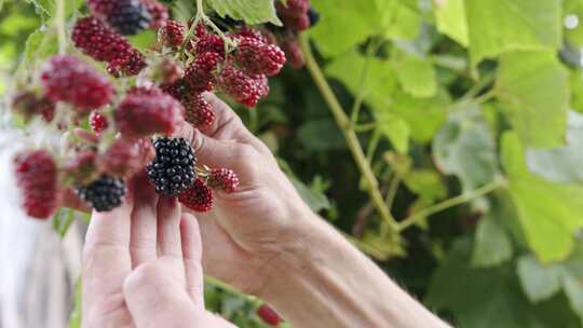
<question>Point (138, 224) or the green leaf at (534, 96), which one's closer?</question>
<answer>Point (138, 224)</answer>
<question>What is the Euclidean distance between the green leaf at (534, 96) and point (286, 278), in metres?</question>
<answer>0.285 m</answer>
<question>Going by depth from the camera, is point (286, 278) the nearer one relative to the ripe black blackberry at (172, 166)? (Y/N)</question>
<answer>N</answer>
